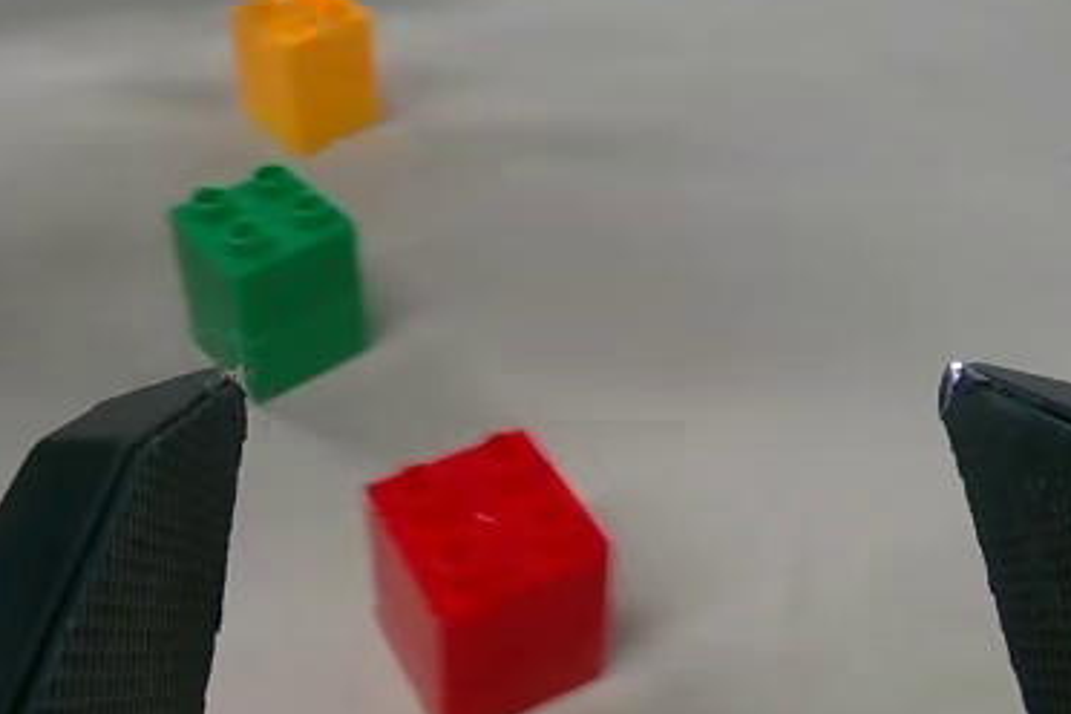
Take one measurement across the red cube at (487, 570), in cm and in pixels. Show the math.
Physical size ≈ 4.6 cm
Endpoints: (435, 459), (549, 701)
Size in the image = √((549 - 435)² + (701 - 459)²) = 268 px
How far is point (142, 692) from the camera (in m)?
0.074
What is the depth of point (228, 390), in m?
0.098
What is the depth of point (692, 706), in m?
0.195
